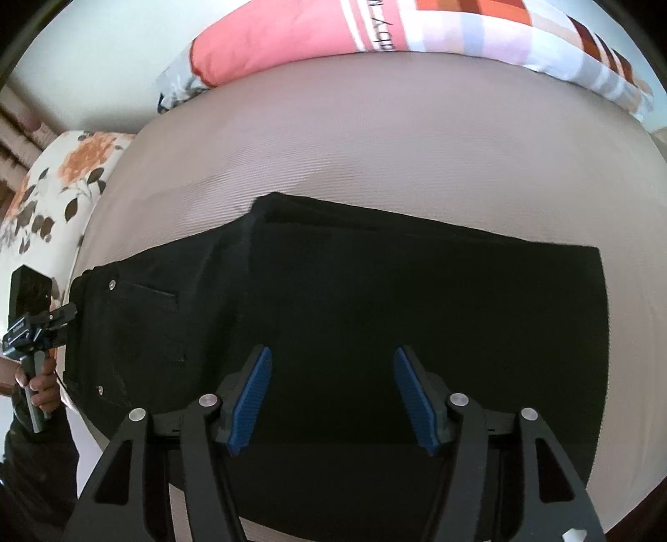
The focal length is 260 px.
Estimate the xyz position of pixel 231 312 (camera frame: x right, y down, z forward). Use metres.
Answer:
(-0.069, 0.021, 0.168)

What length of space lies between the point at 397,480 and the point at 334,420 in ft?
0.178

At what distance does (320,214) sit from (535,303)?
15.7cm

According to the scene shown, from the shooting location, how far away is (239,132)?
0.264 m

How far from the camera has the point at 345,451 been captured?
4.89 inches

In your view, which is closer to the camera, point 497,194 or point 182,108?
point 497,194

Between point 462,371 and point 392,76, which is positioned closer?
point 462,371

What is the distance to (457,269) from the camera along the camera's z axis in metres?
0.142

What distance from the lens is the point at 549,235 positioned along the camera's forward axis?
0.143 m

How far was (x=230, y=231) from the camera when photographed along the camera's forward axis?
194 mm

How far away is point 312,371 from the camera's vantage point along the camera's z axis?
14.3 cm

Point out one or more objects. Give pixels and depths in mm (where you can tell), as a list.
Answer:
- black pants [417, 300]: 143 mm
- pink striped pillow [291, 37]
- bed cover [375, 146]: 204 mm
- floral pillow [54, 179]

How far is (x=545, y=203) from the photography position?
15.0 centimetres

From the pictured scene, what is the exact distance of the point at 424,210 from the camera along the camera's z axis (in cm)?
17.4

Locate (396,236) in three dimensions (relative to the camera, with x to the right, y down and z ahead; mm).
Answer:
(40, -29, 155)

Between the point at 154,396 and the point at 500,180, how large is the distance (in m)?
0.338

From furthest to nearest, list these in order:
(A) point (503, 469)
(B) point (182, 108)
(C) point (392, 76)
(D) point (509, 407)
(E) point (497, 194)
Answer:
1. (B) point (182, 108)
2. (C) point (392, 76)
3. (E) point (497, 194)
4. (D) point (509, 407)
5. (A) point (503, 469)

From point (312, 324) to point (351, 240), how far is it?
0.057m
